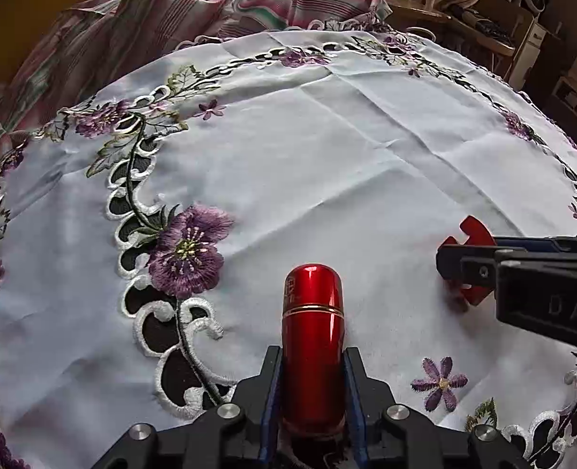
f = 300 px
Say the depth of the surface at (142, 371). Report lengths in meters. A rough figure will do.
About 0.12 m

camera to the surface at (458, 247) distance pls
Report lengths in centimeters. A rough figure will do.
About 13 cm

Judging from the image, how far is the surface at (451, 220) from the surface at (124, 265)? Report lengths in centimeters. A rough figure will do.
About 21 cm

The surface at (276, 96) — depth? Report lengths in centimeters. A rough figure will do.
About 26 cm

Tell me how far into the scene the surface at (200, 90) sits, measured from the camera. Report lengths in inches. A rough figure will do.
About 10 in

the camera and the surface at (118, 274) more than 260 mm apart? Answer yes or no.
No

